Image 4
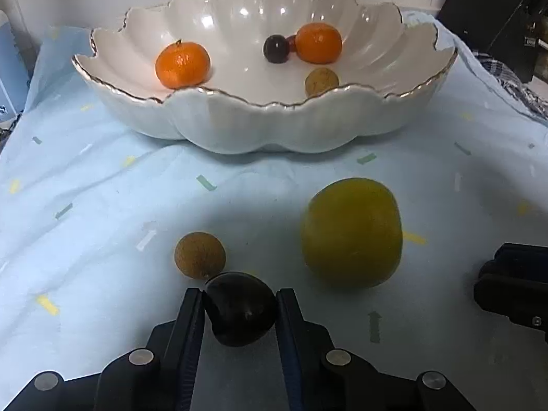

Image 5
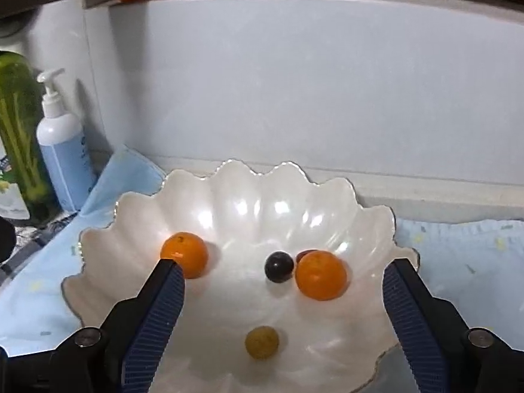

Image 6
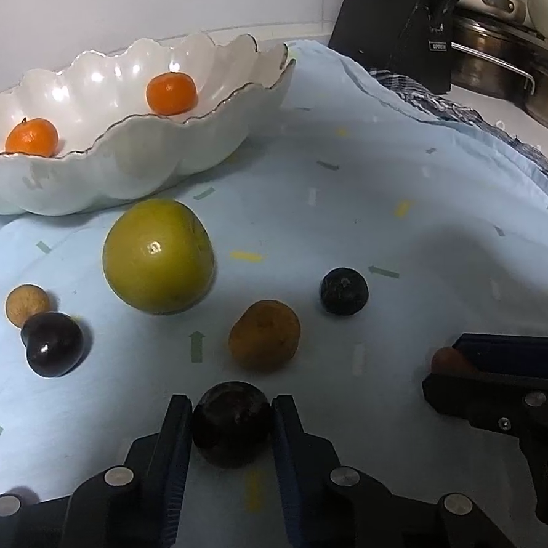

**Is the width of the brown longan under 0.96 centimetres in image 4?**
no

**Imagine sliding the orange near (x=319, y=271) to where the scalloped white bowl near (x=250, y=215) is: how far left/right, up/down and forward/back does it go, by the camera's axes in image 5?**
6.7 centimetres left, 3.6 centimetres up and 8.8 centimetres forward

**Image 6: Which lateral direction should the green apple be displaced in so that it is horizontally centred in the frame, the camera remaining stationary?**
right

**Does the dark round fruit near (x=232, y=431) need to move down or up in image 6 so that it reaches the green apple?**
up

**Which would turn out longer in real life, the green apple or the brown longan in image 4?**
the green apple

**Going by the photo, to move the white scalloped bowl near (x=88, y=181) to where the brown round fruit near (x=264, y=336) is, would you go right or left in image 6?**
right

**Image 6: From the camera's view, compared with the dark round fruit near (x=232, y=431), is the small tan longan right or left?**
left

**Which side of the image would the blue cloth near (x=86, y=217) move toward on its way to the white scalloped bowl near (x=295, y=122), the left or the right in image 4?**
right

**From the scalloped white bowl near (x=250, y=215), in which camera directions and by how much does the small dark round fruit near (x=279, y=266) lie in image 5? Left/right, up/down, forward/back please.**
3.3 centimetres right, 3.7 centimetres down and 6.6 centimetres back

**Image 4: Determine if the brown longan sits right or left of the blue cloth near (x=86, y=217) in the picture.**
right

